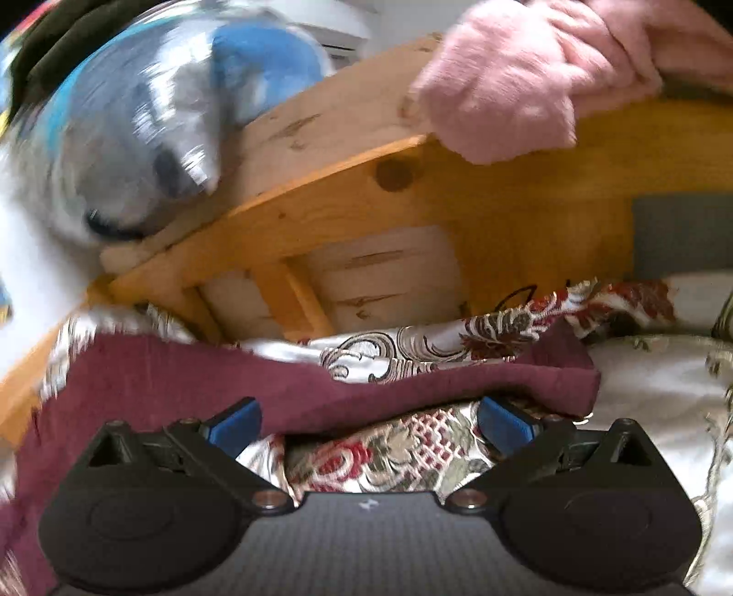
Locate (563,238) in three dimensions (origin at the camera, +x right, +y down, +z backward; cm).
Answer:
(11.6, -4.7, -17.7)

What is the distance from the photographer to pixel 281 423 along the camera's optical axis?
18.9 centimetres

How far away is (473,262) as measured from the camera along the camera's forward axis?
0.219 metres

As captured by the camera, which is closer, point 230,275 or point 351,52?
point 230,275

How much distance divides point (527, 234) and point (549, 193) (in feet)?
0.100

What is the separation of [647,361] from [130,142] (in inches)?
13.63

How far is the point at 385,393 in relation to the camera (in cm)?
16.8

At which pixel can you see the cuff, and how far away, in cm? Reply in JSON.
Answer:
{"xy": [572, 385], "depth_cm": 12.2}

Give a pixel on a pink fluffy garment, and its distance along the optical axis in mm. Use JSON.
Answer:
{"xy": [526, 77], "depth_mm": 103}

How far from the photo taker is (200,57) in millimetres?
177

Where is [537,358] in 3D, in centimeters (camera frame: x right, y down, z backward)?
(9.5, 2.4, -17.6)

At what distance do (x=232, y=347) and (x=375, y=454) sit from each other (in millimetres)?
253

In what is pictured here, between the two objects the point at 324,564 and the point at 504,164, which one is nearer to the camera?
the point at 324,564

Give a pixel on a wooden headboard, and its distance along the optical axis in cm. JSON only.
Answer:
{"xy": [458, 201], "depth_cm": 19.2}

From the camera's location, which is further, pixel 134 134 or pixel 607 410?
pixel 134 134

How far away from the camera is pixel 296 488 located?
0.147 m

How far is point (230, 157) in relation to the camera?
0.270 m

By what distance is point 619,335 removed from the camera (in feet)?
0.524

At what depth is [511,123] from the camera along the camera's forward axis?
11.9cm

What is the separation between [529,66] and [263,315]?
35.1 centimetres
